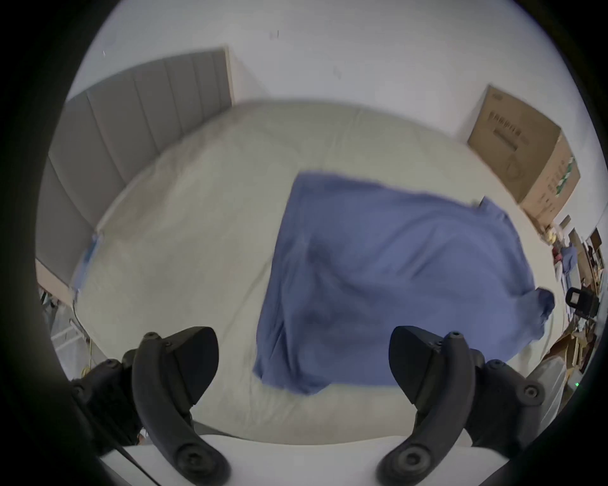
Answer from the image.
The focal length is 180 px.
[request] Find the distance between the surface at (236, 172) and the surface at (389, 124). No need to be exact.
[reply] 65 centimetres.
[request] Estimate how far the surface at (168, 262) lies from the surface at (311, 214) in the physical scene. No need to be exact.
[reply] 23 centimetres.
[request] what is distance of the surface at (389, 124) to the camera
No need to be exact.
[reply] 58 centimetres.
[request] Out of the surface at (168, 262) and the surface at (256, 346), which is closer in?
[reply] The surface at (256, 346).
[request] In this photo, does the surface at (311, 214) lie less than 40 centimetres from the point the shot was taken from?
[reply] Yes.
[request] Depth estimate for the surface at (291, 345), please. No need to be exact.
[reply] 16 centimetres.
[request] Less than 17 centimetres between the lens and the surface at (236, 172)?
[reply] No.
